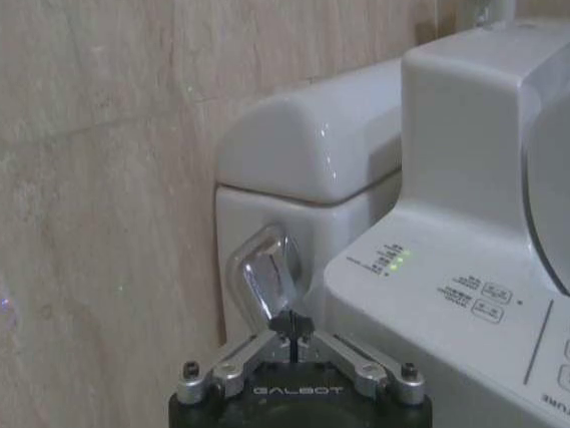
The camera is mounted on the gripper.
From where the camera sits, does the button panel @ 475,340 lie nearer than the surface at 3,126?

Yes.

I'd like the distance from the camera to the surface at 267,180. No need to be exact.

28 cm.

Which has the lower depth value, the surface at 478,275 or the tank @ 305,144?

The surface at 478,275.

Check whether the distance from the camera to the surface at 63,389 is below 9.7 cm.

No.

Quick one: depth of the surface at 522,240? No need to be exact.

21 cm.

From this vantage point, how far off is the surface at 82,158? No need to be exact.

23 cm.

